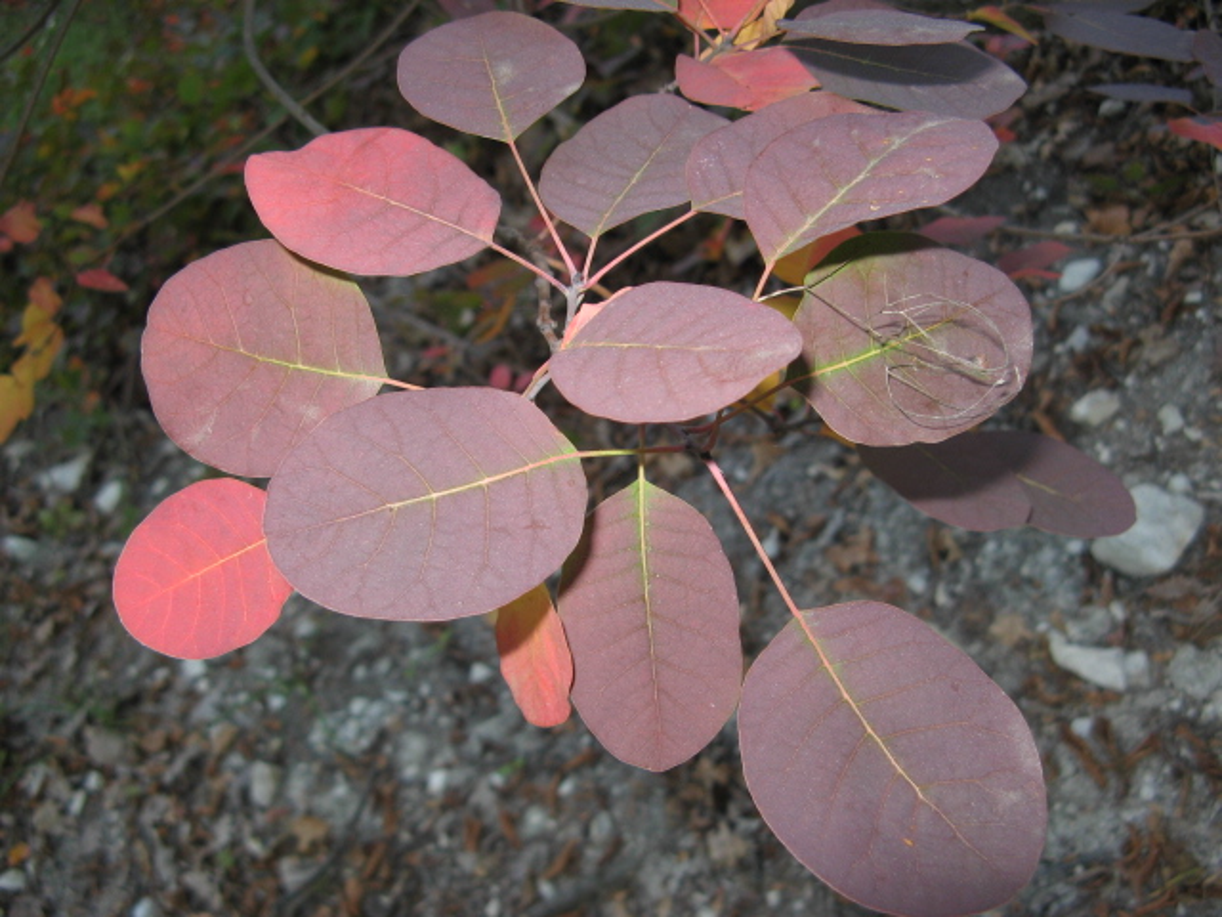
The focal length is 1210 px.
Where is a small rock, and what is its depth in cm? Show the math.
Location: (1152, 533)
Edge pixels: (1110, 566), (1194, 501)
Apparent size = √((1194 − 1110)² + (566 − 501)²) = 106 px
Actual size ≈ 4.4 cm
Distance from the camera = focal length × actual size / apparent size = 1210 × 4.4 / 106 = 50.2 cm
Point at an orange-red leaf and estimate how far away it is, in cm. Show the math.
Location: (201, 574)
Edge pixels: (159, 652), (247, 484)
Apparent size = √((247 − 159)² + (652 − 484)²) = 190 px
Actual size ≈ 4.0 cm
Distance from the camera = focal length × actual size / apparent size = 1210 × 4.0 / 190 = 25.5 cm
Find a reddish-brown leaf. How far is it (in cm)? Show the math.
Location: (424, 503)
Edge pixels: (268, 530), (585, 480)
Apparent size = √((585 − 268)² + (530 − 480)²) = 321 px
Actual size ≈ 6.0 cm
Distance from the camera = focal length × actual size / apparent size = 1210 × 6.0 / 321 = 22.6 cm
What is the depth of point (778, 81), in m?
0.279
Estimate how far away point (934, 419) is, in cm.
24.4
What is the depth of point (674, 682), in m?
0.256
